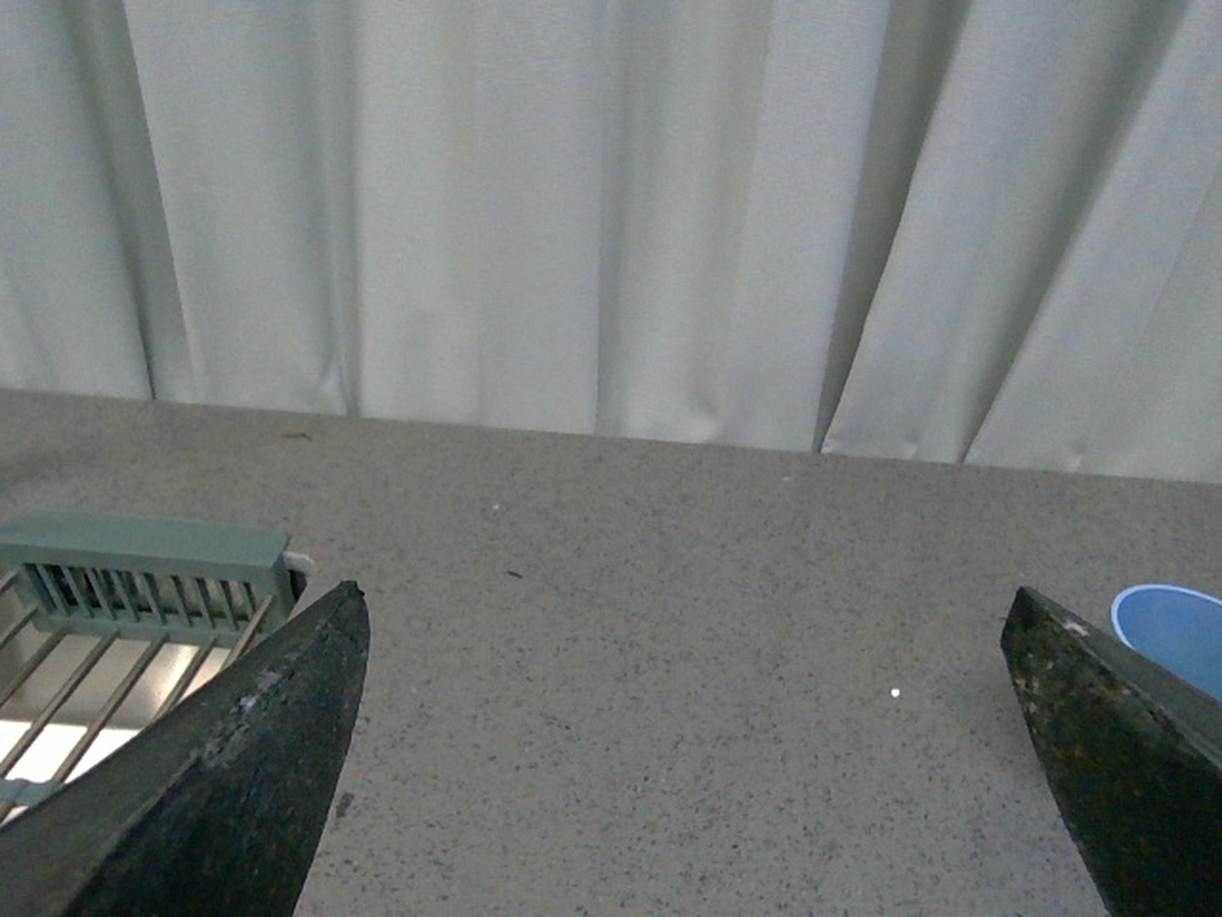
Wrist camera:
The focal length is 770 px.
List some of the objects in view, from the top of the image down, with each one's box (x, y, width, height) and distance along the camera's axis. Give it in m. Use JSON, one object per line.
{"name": "green dish rack", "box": [0, 512, 311, 309], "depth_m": 0.490}
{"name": "blue cup", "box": [1111, 585, 111, 116], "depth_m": 0.371}

